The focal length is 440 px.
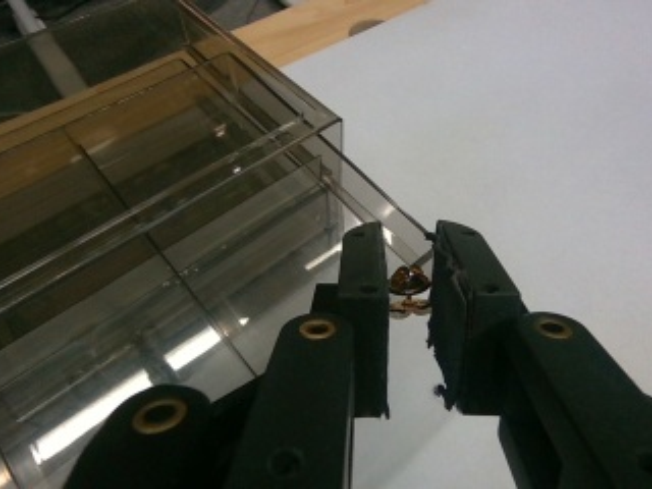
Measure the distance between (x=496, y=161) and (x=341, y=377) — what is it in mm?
274

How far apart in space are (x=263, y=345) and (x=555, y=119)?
266mm

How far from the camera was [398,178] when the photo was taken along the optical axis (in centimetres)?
29.3

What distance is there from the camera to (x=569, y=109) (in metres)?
0.325

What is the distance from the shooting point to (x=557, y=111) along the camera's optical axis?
0.323m

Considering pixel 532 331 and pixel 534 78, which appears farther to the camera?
pixel 534 78

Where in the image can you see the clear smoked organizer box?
[139,192]

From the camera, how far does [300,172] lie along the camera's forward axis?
0.182 meters

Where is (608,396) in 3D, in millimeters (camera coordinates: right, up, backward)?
(37, -20, -54)

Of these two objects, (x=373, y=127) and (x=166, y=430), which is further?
(x=373, y=127)

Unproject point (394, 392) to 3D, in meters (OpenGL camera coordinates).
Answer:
(0.035, -0.074, -0.220)

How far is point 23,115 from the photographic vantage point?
8.80 inches

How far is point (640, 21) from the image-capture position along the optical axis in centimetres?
38.4

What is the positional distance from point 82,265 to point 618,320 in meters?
0.257

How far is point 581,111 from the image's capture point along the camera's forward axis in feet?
1.058

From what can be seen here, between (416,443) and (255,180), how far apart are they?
142 millimetres

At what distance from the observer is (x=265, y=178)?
0.171m
